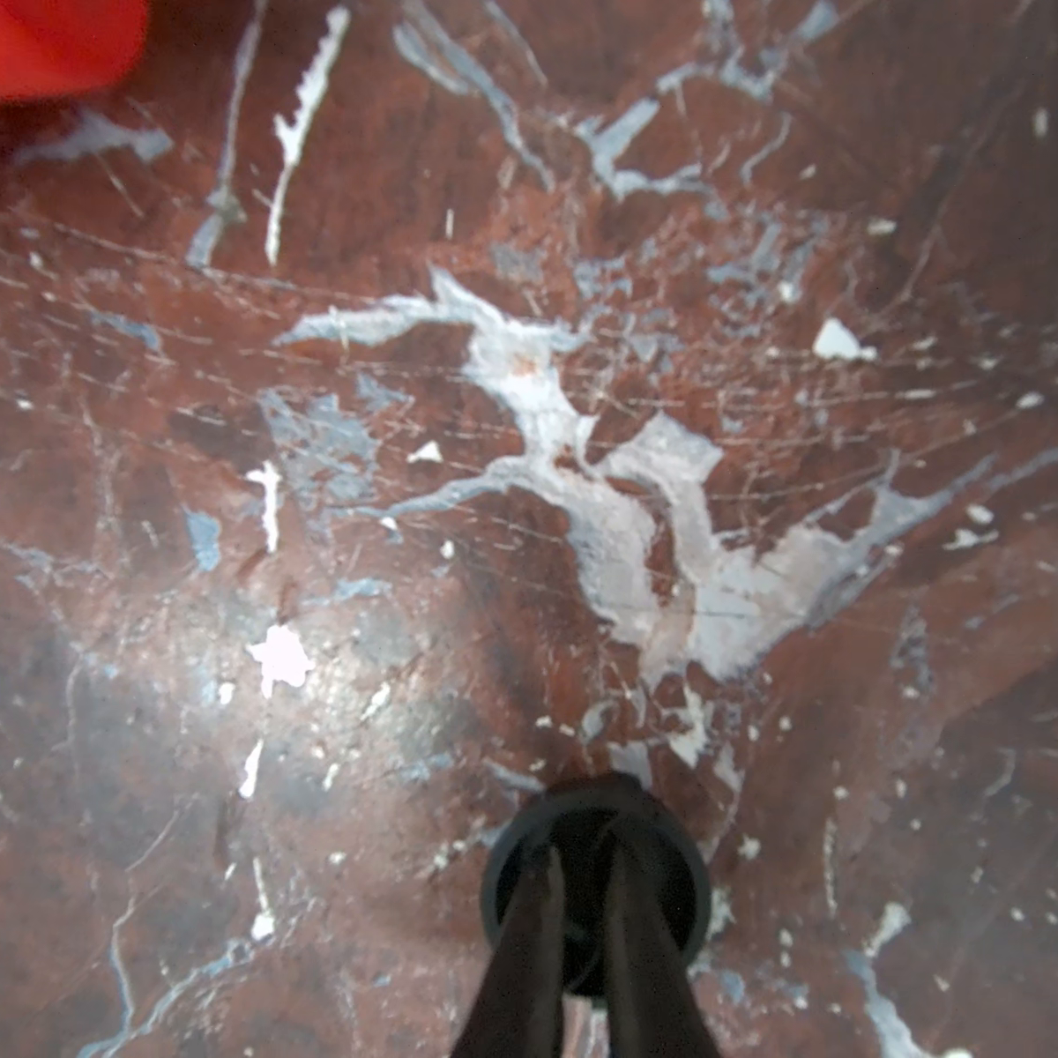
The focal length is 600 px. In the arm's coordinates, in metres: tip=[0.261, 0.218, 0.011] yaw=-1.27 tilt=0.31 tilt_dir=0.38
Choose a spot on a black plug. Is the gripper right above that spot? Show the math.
Black plug: pixel (693, 883)
Spot straight below the gripper: (583, 867)
Offset right in the picture ≈ 0.018 m
Offset up in the picture ≈ 0.000 m
Picture right, in the arm's axes = (cos(yaw), sin(yaw)) = (cos(-1.27), sin(-1.27)) = (0.296, -0.955)
Picture up, in the arm's axes = (-sin(yaw), cos(yaw)) = (0.955, 0.296)
Move = offset right · picture right + offset up · picture up = 0.018 · (0.296, -0.955) + 0.000 · (0.955, 0.296) = (0.005, -0.017) m
Goal = tip + move = (0.261, 0.218) + (0.005, -0.017) = (0.266, 0.201) m
Distance to move = √(0.005² + (-0.017)²) = 0.018 m
Lined up (within 0.02 m)? 0.018 < 0.02, so yes
